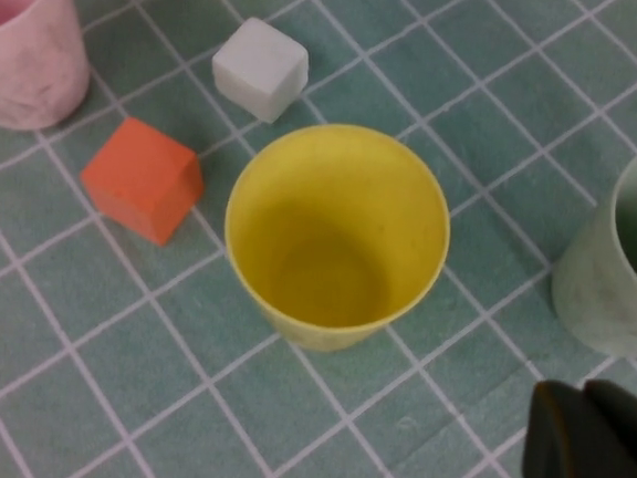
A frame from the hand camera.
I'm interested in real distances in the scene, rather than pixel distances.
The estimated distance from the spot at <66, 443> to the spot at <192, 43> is 21.2 cm.
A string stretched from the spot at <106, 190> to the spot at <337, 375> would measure 13.1 cm.
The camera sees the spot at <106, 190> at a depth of 28.9 cm.
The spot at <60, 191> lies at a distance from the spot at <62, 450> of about 12.3 cm.
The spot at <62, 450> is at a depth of 28.5 cm.
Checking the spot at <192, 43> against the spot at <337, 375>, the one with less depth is the spot at <337, 375>.
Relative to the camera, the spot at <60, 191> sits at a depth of 32.8 cm.
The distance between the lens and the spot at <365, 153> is 25.6 cm.
